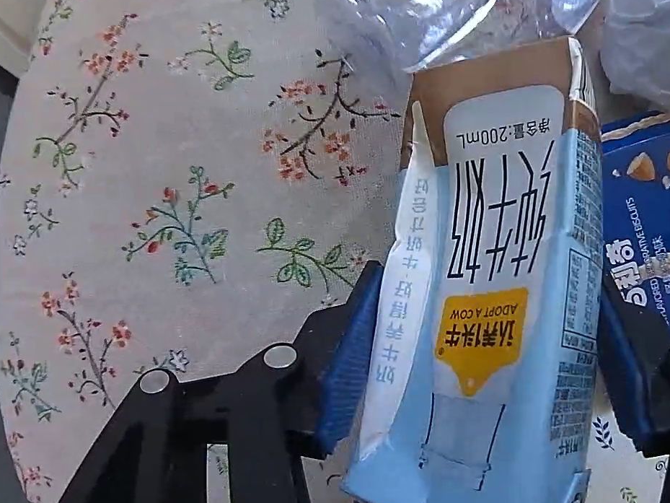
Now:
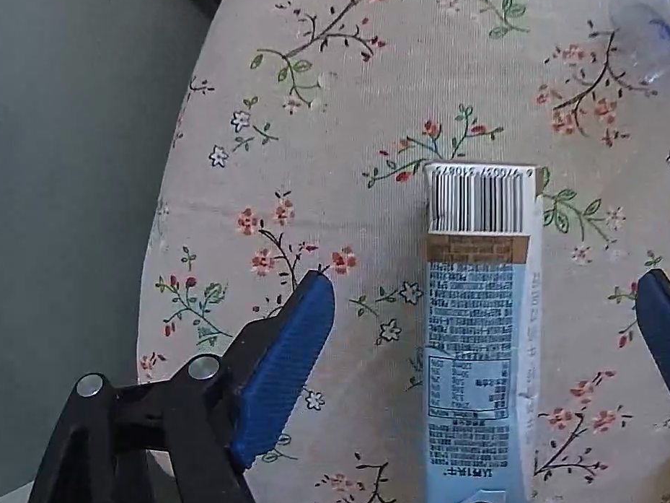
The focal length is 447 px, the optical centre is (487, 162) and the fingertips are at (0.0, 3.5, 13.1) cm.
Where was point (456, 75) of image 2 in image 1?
[187, 136]
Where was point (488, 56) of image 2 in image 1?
[214, 111]
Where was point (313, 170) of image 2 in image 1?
[86, 249]
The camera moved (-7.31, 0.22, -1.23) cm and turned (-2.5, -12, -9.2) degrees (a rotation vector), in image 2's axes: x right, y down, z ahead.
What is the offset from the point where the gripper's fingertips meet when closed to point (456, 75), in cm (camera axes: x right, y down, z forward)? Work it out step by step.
Match in image 1: (187, 136)
Lens distortion: too large to triangulate
Depth: about 18.8 cm
Right of the camera = (x - centre x) * depth / focal length = (456 - 487) * 18.8 / 447 = -1.3 cm
Down from the camera = (y - centre y) * depth / focal length = (75 - 162) * 18.8 / 447 = -3.7 cm
Offset = (right, down, depth) - fingertips = (-1.3, -3.7, 18.8) - (0.0, 3.5, 13.1) = (-1.3, -7.2, 5.7) cm
If I closed now, would that point be between the fingertips? no
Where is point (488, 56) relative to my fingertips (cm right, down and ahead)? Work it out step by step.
Match in image 1: (214, 111)
Lens distortion: too large to triangulate
Depth: about 19.0 cm
Right of the camera = (x - centre x) * depth / focal length = (488 - 487) * 19.0 / 447 = 0.0 cm
Down from the camera = (y - centre y) * depth / focal length = (56 - 162) * 19.0 / 447 = -4.5 cm
Offset = (right, down, depth) - fingertips = (0.0, -4.5, 19.0) - (0.0, 3.5, 13.1) = (0.0, -8.0, 5.9) cm
If I closed now, would that point be between the fingertips? no
